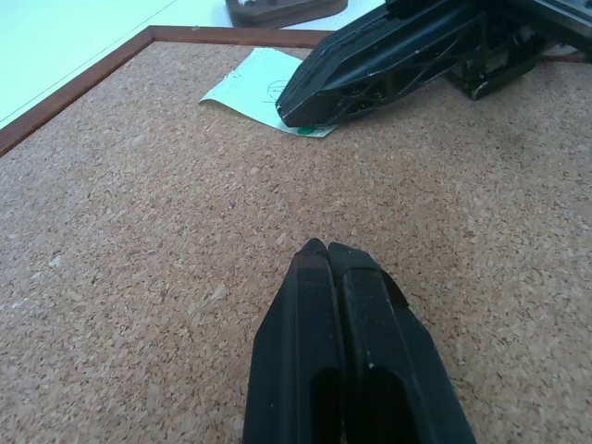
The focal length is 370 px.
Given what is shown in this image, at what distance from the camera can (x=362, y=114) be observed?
147 mm

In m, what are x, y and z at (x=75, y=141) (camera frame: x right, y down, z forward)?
(-0.106, -0.040, 0.171)

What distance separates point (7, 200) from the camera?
0.15 metres

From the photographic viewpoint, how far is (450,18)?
125 mm

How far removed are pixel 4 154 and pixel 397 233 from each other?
18.7 centimetres

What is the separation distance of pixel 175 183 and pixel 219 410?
86 mm

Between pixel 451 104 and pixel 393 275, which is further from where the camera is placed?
pixel 451 104

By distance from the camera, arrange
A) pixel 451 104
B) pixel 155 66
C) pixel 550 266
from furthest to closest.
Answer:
pixel 155 66, pixel 451 104, pixel 550 266

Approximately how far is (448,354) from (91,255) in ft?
0.37

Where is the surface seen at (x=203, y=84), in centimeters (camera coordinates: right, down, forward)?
(-4.9, -7.4, 19.1)

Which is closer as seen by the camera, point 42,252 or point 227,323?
point 227,323

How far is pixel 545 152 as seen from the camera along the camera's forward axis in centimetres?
12.7

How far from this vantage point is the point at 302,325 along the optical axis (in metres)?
0.06

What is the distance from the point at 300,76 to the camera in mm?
144

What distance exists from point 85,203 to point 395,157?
0.394 ft

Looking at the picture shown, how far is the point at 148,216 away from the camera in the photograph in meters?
0.13

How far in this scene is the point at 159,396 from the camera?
0.09m

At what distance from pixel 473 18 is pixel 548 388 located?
0.382 feet

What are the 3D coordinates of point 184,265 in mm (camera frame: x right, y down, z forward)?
(-35, 13, 114)

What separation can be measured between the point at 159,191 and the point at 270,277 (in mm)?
62

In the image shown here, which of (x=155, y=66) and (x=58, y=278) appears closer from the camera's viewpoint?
(x=58, y=278)

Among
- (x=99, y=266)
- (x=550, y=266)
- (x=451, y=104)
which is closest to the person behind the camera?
(x=550, y=266)

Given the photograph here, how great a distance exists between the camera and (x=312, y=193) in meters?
0.13
